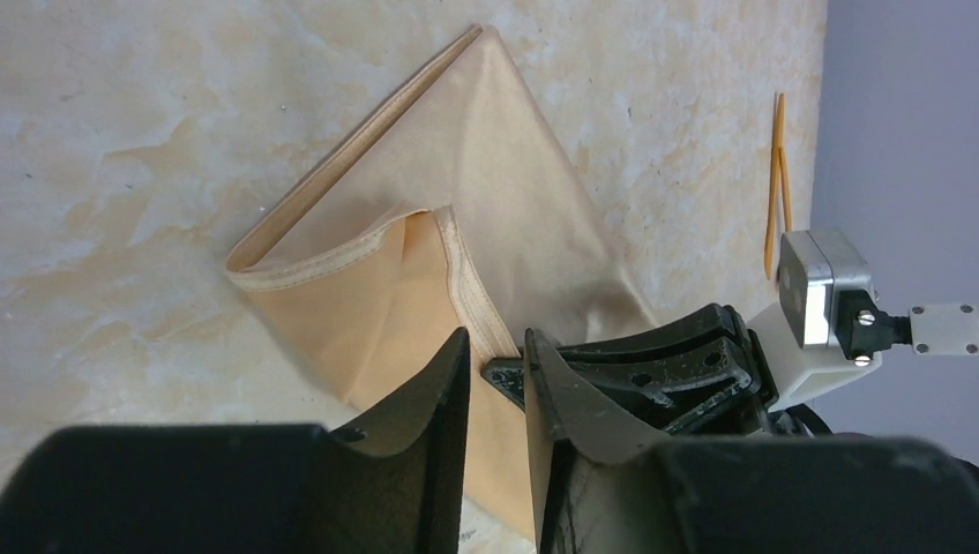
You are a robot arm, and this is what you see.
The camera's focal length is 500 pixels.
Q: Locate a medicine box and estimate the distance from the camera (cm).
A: I don't see the medicine box anywhere in the frame.
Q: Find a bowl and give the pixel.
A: I can't find the bowl in this picture.
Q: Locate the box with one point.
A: I can't see the box here.
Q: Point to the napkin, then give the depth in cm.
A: [484, 208], 25.4cm
